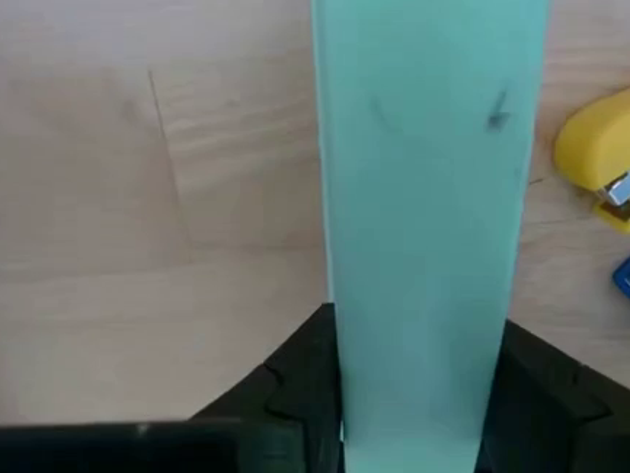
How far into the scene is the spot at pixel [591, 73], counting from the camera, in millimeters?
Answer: 105 millimeters
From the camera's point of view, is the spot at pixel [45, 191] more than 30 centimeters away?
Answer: no
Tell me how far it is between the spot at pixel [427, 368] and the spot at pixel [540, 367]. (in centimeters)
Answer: 1.8 centimeters
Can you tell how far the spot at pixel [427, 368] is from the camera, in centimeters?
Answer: 7.7 centimeters
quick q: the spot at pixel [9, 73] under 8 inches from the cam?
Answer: yes
